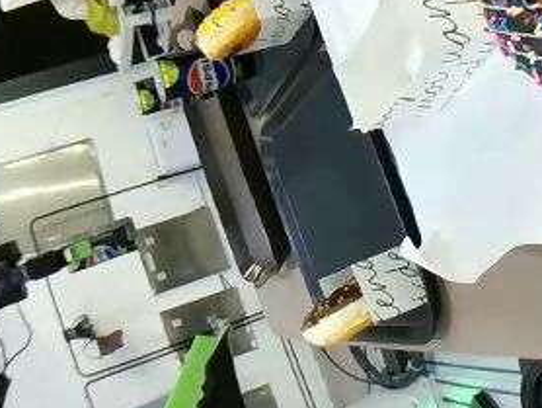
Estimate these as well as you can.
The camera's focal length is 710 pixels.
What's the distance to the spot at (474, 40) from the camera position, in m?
0.345 m.
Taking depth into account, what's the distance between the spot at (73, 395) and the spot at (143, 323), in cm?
51.6 cm.
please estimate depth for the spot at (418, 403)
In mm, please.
1043 mm.
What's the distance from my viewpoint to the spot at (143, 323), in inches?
137.1 in.
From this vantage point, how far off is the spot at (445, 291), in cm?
53.9 cm.
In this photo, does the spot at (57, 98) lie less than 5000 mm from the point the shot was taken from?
Yep.
